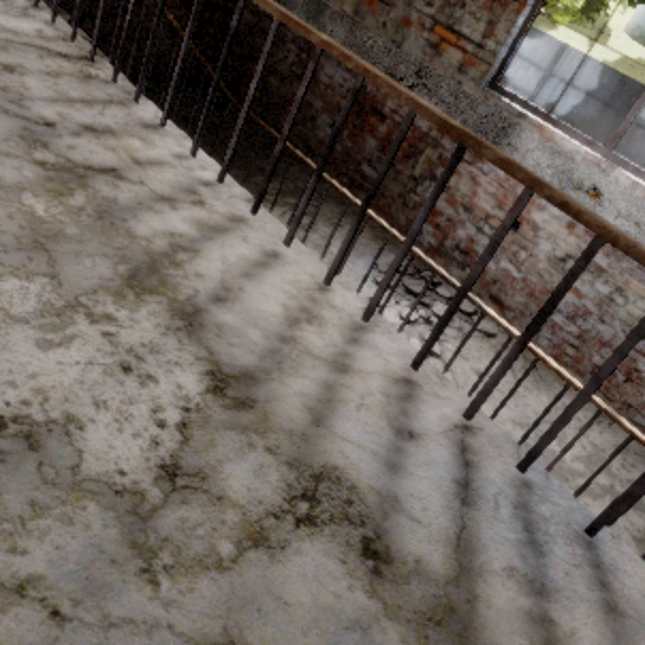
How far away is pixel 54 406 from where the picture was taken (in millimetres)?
1762

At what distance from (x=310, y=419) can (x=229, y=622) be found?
0.73 meters

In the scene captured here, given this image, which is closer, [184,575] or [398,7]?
[184,575]

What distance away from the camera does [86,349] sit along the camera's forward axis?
1.97 meters

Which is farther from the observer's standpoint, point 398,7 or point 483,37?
point 398,7

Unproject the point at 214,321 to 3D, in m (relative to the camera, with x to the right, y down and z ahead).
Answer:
(-0.38, -0.01, 2.32)

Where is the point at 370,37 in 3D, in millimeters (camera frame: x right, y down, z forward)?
(485, -3086, 7312)

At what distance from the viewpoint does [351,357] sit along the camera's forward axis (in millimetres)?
2490

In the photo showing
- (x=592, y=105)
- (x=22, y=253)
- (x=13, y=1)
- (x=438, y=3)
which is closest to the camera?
(x=22, y=253)

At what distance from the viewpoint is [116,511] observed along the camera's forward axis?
161cm

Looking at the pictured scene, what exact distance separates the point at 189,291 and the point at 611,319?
191 inches

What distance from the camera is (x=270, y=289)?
8.59ft

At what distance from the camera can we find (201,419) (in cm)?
195

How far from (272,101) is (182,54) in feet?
18.0

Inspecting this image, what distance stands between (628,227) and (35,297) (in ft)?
17.4

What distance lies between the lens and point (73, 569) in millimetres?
1460

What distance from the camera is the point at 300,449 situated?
203 cm

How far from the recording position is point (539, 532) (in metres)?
2.19

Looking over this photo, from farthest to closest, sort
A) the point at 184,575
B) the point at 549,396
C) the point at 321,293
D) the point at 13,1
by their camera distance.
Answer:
1. the point at 549,396
2. the point at 13,1
3. the point at 321,293
4. the point at 184,575

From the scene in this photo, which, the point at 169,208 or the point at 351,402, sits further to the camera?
the point at 169,208

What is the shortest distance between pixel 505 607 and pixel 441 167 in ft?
18.7

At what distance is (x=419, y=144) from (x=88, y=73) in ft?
14.1

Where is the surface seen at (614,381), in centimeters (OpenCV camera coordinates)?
(251, 49, 634)
